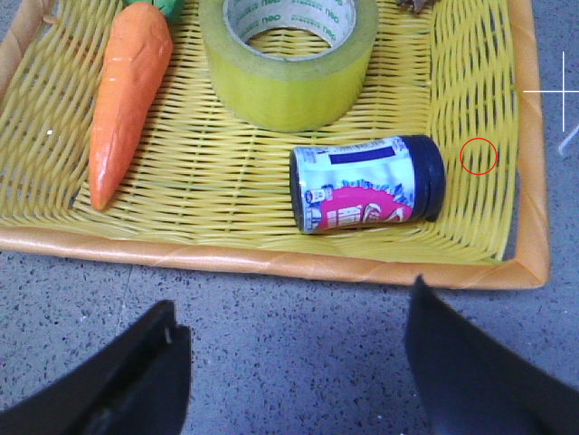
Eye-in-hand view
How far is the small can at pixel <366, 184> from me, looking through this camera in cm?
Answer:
22.8 centimetres
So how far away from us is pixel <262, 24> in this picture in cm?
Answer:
32.6 centimetres
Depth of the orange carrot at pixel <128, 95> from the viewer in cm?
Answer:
27.6 centimetres
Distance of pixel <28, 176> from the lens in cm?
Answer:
24.5 centimetres
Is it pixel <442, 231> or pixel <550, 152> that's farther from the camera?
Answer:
Pixel <550, 152>
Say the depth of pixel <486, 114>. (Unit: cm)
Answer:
25.7 centimetres
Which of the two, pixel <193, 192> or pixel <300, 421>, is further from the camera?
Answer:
Pixel <193, 192>
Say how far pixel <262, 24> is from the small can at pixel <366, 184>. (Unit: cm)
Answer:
16.6 centimetres
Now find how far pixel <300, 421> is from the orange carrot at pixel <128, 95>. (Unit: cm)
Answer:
21.2 centimetres
